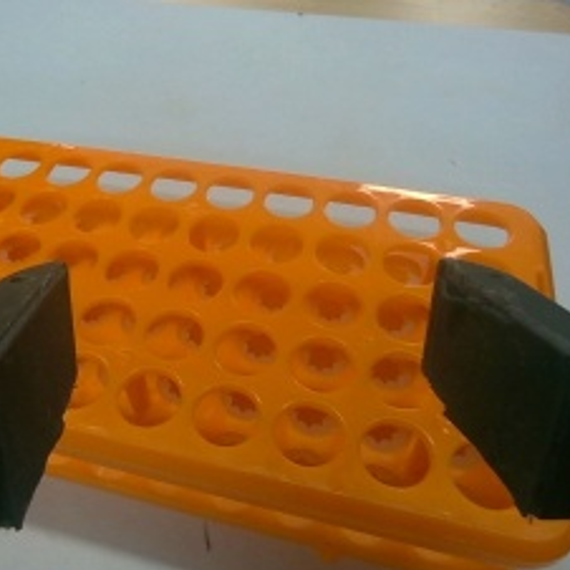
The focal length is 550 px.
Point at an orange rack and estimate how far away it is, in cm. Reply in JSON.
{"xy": [253, 414], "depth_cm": 15.5}
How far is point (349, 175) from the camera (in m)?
0.283
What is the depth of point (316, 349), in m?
0.164
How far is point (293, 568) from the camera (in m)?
0.170
